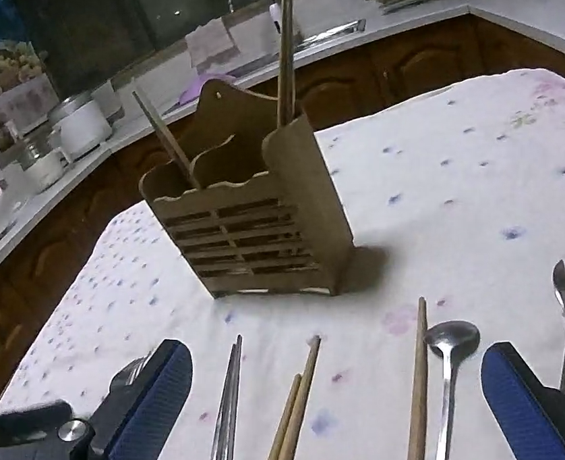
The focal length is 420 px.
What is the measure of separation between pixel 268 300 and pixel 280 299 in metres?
0.013

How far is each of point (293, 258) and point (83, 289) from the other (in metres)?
0.408

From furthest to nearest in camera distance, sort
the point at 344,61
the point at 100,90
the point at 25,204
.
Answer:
the point at 100,90 → the point at 25,204 → the point at 344,61

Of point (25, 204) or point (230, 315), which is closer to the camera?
point (230, 315)

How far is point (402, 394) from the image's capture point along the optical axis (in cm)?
22.6

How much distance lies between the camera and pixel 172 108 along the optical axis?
1.564 m

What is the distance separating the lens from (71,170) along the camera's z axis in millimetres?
1542

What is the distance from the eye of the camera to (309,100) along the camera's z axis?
1.317m

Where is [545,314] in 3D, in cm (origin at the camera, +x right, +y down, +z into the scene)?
(16.1, 5.3, 21.6)

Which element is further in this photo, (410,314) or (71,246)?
(71,246)

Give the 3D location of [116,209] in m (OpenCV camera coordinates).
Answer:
(-0.653, -0.078, 1.537)

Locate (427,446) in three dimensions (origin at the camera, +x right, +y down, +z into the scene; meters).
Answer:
(0.074, 0.116, 0.189)

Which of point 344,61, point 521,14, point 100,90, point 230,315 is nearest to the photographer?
point 230,315

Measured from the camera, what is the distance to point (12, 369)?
3.115ft

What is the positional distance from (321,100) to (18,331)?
1.186 m

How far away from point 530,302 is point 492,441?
0.100 metres

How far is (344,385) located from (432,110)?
41.8cm

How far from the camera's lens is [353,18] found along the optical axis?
5.207ft

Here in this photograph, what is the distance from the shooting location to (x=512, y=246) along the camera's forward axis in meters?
0.275

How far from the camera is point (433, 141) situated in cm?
47.1

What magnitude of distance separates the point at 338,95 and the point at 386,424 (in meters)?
1.210

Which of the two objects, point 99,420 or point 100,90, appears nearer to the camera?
point 99,420

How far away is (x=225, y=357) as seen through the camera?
1.064 feet
